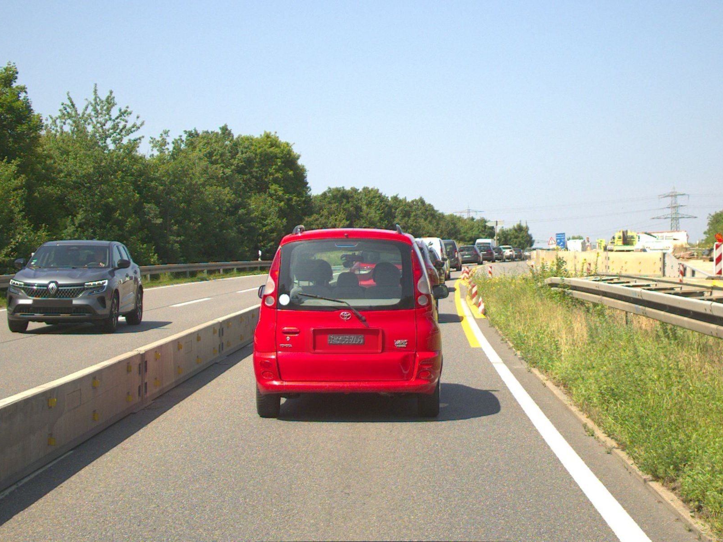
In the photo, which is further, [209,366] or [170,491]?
[209,366]

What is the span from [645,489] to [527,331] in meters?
13.6

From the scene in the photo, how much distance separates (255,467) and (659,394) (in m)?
2.85

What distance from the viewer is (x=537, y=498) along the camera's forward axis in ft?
30.7

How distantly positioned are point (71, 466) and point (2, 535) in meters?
2.55

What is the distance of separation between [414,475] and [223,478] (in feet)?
4.22

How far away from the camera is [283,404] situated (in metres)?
13.1

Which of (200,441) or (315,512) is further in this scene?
(200,441)

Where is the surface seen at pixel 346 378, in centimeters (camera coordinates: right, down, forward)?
(-12, 88, 1283)

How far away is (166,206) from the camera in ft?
243

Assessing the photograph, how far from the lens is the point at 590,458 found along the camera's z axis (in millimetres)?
11104

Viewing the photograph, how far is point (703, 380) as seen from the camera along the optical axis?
1284 cm

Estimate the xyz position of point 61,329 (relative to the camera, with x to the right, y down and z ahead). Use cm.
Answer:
(-526, 102, 2719)

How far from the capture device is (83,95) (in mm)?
63732

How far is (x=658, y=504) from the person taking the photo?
9.08m

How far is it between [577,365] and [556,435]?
4422 millimetres

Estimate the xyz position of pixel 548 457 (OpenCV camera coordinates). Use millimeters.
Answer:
(1358, 1348, 11255)

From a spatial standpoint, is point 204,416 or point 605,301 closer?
point 204,416

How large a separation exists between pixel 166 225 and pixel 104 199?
37.9 ft

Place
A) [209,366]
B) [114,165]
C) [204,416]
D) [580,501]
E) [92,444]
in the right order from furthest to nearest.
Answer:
[114,165] > [209,366] > [204,416] > [92,444] > [580,501]

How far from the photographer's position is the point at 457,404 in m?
14.8

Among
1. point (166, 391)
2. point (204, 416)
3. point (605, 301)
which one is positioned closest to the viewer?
point (204, 416)

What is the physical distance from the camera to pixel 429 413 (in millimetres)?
13059
